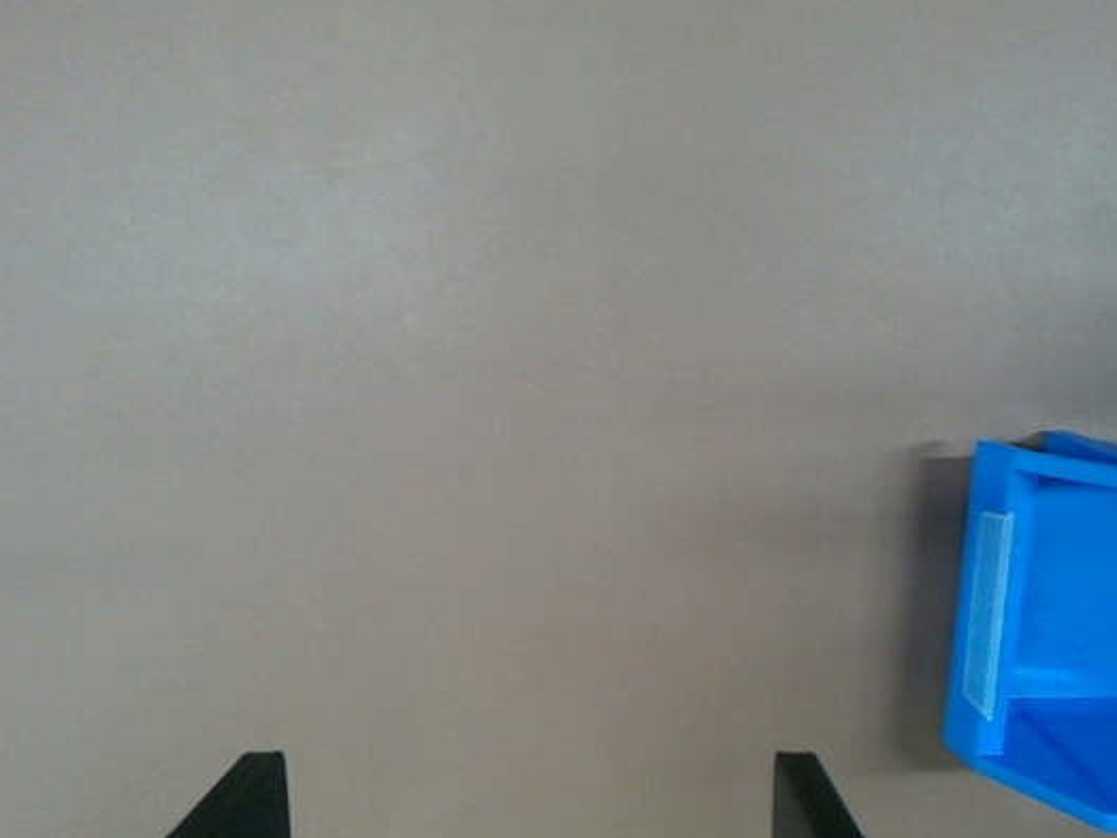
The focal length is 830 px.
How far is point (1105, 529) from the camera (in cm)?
63.0
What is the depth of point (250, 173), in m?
0.59
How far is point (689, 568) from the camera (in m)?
0.65
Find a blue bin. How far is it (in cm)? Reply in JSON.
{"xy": [1105, 662], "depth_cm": 65.6}
